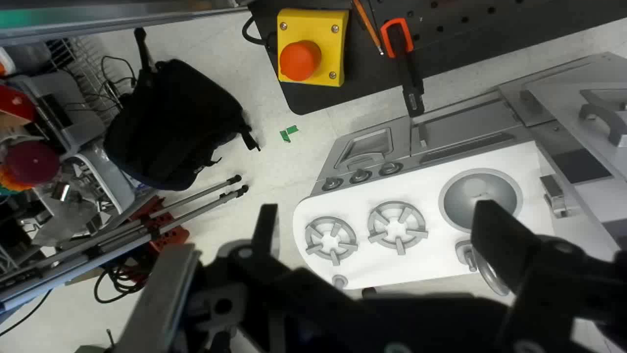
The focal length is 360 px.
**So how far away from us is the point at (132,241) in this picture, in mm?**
1130

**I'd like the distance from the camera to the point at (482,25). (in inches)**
15.2

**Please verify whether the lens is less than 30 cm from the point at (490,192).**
Nope

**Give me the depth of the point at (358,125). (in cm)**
127.9

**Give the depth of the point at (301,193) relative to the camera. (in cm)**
147.6

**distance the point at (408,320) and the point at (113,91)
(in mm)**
1673

